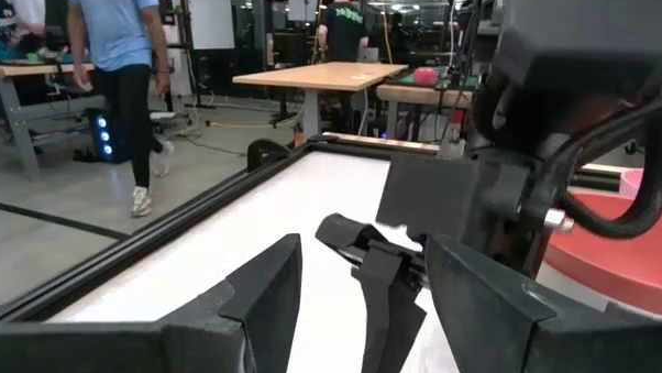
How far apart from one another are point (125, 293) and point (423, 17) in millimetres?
3944

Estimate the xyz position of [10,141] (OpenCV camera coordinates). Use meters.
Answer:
(-2.433, -0.342, 2.669)

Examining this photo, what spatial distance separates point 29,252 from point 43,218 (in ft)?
1.185

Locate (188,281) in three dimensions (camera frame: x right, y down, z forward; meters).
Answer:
(-0.153, 0.102, 0.380)

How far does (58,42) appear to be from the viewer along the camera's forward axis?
2.782 m

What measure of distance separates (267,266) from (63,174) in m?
2.942

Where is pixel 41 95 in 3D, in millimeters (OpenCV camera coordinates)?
(-2038, -641, 2476)

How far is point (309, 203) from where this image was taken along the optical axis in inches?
22.48

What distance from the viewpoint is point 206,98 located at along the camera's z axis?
3.813 metres

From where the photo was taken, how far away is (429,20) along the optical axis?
11.929 ft

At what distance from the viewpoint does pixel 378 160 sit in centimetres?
78.7

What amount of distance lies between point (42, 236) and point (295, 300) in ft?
6.866

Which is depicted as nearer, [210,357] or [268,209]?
[210,357]

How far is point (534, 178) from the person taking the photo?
0.472 ft

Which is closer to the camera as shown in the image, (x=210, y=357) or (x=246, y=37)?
(x=210, y=357)

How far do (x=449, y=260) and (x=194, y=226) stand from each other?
461 mm

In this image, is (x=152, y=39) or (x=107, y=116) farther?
(x=107, y=116)

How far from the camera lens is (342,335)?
316 millimetres

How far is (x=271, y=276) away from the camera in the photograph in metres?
0.075

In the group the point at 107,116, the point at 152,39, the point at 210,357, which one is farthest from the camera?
the point at 107,116

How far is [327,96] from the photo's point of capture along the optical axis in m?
2.307

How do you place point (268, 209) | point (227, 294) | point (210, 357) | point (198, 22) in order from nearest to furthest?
point (210, 357) < point (227, 294) < point (268, 209) < point (198, 22)

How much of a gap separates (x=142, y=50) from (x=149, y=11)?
0.200m
